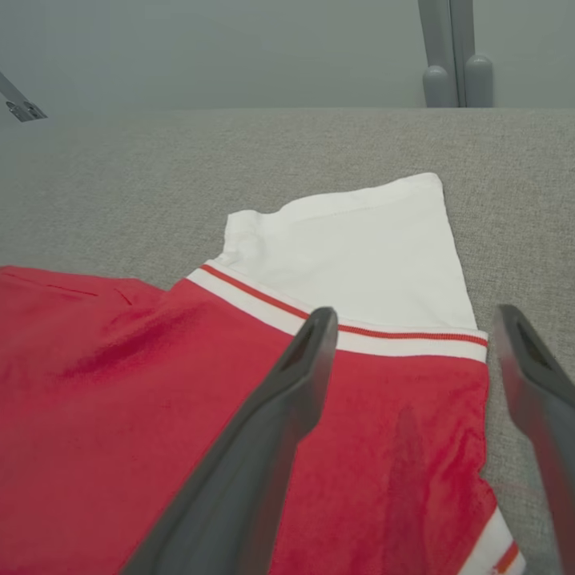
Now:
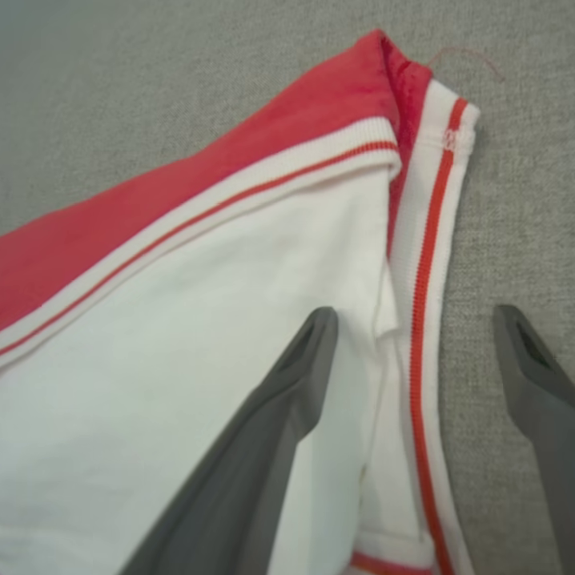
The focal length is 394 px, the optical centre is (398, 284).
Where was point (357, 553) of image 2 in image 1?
out of view
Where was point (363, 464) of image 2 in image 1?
out of view
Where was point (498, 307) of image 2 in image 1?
moved
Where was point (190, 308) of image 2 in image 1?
out of view
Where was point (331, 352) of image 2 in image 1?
on the gripper
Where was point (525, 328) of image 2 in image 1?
on the gripper
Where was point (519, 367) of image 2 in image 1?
on the gripper
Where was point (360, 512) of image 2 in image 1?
out of view
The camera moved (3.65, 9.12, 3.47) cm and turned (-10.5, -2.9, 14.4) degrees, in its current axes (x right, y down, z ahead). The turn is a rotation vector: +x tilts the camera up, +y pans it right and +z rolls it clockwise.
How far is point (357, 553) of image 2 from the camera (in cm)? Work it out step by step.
In image 1: out of view, so can't triangulate
Depth by eye ~ 9.3 cm
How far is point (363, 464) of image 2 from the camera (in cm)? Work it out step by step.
In image 1: out of view, so can't triangulate
Depth by eye ~ 9.7 cm
